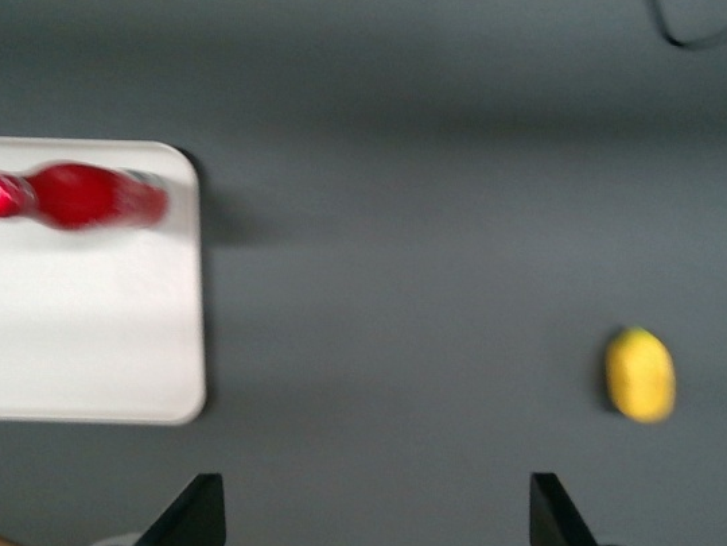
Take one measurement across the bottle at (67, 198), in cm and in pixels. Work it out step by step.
True size: about 4.5 cm
Edges: (67, 162), (67, 228)
Apparent size = 228 - 162 = 66 px
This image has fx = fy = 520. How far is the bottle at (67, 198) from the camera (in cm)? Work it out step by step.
Distance from the camera = focal length * true size / apparent size = 520 * 4.5 / 66 = 35.5 cm
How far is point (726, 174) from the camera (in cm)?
49.5
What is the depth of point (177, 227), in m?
0.486
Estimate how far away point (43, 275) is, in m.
0.489
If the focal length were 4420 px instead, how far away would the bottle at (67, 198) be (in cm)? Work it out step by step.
Distance from the camera = focal length * true size / apparent size = 4420 * 4.5 / 66 = 301.4 cm
